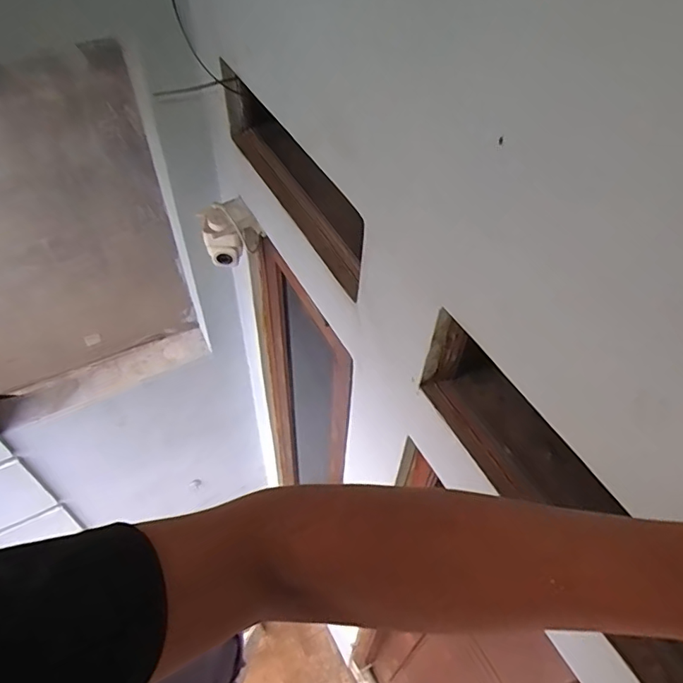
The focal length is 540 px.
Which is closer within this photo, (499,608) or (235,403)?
(499,608)

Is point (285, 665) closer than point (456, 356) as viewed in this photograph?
No

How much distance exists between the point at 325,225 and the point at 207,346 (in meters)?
0.898

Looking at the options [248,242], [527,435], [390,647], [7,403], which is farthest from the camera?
[390,647]

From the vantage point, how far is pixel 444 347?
60.6 cm

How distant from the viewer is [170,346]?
1577 mm

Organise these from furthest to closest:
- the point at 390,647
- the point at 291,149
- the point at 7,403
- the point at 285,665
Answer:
the point at 285,665 → the point at 390,647 → the point at 7,403 → the point at 291,149

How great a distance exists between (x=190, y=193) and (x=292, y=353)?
1.498 feet

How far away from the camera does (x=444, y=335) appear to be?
58.9cm

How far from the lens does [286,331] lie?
53.01 inches

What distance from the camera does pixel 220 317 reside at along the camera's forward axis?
1560mm

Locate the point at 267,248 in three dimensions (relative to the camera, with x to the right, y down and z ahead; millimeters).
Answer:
(-158, -199, 1142)

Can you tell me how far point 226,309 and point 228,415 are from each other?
1.082 ft

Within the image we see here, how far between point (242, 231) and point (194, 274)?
18.36 inches

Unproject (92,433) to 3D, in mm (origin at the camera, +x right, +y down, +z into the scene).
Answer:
(-734, 271, 1582)

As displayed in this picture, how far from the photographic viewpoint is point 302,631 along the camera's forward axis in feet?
7.674

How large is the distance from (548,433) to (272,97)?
72.7cm

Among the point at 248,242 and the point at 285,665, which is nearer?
the point at 248,242

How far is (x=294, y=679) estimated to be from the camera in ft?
7.496

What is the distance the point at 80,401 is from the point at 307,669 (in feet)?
5.120

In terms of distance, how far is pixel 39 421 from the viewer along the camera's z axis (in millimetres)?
1523

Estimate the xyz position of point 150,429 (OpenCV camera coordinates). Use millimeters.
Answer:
(-574, 264, 1616)

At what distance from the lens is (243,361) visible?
5.221ft
